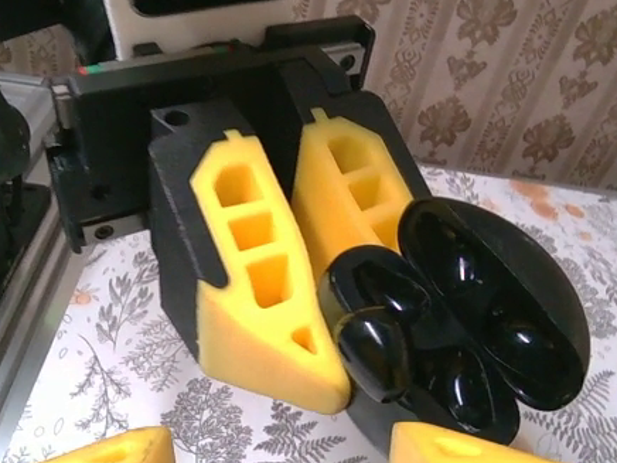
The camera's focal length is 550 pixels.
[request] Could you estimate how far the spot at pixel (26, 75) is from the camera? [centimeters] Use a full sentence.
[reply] From the lens, the spot at pixel (26, 75) is about 63.7 centimeters away.
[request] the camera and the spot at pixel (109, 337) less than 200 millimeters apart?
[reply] No.
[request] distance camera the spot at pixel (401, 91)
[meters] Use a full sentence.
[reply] The z-distance from the camera to the spot at pixel (401, 91) is 0.685 meters.
